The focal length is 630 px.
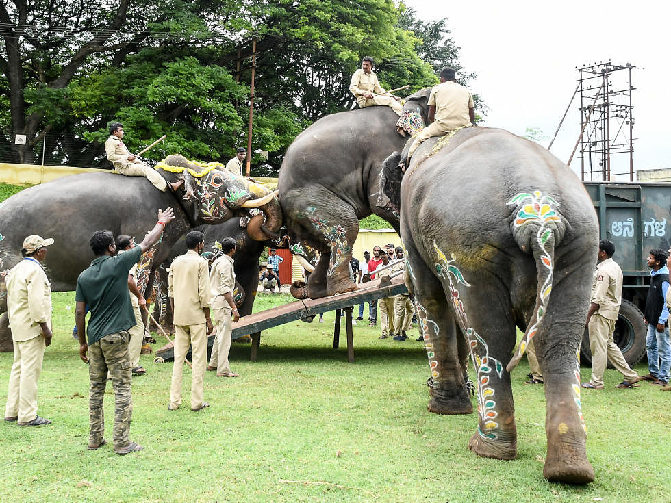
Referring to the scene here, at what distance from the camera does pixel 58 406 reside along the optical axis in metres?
6.07

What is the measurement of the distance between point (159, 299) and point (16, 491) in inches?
332

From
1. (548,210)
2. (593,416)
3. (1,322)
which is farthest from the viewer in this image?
(1,322)

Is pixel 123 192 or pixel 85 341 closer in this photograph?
pixel 85 341

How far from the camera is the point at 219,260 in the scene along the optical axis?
7.80 meters

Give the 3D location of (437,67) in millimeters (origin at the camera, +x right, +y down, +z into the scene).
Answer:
(5970, -10815, 37067)

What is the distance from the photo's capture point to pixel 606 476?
4.20m

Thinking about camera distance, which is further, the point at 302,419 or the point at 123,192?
the point at 123,192

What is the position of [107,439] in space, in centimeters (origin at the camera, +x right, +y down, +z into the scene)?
(-186, 153, 512)

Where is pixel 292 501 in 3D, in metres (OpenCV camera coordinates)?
(-0.26, 1.48, 3.73)

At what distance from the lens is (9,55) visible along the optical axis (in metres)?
25.8

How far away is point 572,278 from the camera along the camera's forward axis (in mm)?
4256

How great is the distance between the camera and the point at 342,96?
32662 millimetres

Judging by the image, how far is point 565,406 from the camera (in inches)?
158

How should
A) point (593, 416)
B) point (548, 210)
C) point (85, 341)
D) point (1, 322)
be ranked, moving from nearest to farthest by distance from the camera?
point (548, 210) < point (85, 341) < point (593, 416) < point (1, 322)

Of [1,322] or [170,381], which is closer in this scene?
[170,381]

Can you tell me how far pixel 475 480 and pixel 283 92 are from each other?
29.1 m

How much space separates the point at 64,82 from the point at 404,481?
26.1 m

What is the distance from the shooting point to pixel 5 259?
8685mm

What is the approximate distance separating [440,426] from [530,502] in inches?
70.3

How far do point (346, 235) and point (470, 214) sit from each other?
5.11 metres

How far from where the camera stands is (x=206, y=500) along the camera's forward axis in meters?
3.73

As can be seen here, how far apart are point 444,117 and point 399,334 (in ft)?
22.1
